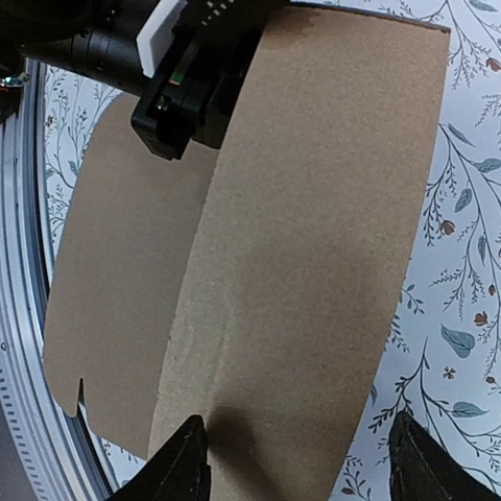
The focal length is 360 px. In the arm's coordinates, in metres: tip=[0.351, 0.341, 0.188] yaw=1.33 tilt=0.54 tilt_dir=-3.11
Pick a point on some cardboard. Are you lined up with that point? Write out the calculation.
Cardboard: at (272, 317)
Spot straight below the gripper: (300, 424)
Gap right in the picture ~ -0.007 m
Gap up in the picture ~ 0.033 m
Picture right, in the arm's axes = (cos(yaw), sin(yaw)) = (cos(1.33), sin(1.33)) = (0.238, 0.971)
Picture up, in the arm's axes = (-sin(yaw), cos(yaw)) = (-0.971, 0.238)
Move = gap right * picture right + gap up * picture up = -0.007 * (0.238, 0.971) + 0.033 * (-0.971, 0.238) = (-0.034, 0.001) m
New position = tip + move = (0.351, 0.341) + (-0.034, 0.001) = (0.317, 0.342) m
Distance to move = sqrt((-0.034)**2 + 0.001**2) = 0.034 m
Lined up (within 0.02 m)? 0.034 >= 0.02, so no
